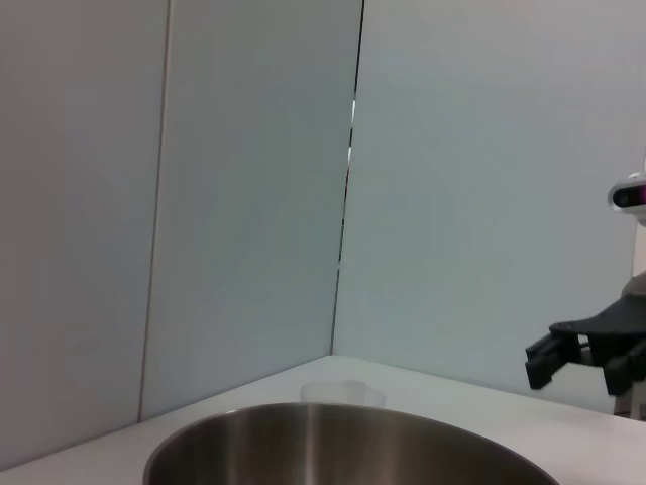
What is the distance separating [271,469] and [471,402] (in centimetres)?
43.9

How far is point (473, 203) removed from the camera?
2.780 feet

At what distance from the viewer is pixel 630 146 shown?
75.7 cm

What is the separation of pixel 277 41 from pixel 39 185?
1.194 feet

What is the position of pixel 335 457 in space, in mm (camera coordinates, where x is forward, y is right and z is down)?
(407, 13, 140)

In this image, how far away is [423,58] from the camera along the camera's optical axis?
88.0cm

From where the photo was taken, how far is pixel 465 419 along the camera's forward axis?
69.7 cm

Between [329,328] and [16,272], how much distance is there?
541mm

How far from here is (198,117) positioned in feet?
2.066

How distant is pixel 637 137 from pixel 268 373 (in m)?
0.541

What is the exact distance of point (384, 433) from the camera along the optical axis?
412 millimetres

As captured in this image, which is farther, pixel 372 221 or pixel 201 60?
pixel 372 221

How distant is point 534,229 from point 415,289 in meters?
0.184

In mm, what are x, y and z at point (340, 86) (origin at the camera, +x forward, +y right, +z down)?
(884, 35, -228)

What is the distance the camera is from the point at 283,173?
2.555 ft

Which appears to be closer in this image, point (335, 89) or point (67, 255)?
point (67, 255)

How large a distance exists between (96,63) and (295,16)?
1.070 feet

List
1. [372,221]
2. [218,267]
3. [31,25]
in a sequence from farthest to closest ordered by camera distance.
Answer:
[372,221]
[218,267]
[31,25]

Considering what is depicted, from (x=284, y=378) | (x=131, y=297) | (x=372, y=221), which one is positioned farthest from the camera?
(x=372, y=221)

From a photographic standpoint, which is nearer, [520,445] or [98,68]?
[98,68]

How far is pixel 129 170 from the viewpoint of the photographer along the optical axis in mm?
557

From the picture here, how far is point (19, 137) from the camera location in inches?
18.12

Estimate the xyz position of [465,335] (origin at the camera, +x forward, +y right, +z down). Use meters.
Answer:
(0.856, 0.208, 0.126)
